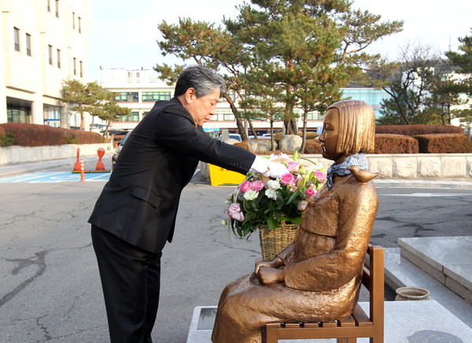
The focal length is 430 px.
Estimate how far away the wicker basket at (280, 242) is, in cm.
311.1
